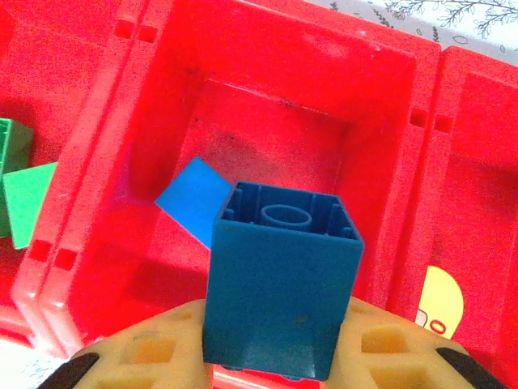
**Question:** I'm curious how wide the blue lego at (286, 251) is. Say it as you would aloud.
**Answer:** three centimetres

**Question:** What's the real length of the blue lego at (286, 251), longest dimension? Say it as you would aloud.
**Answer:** five centimetres

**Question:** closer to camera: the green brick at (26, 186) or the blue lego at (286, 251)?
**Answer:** the blue lego

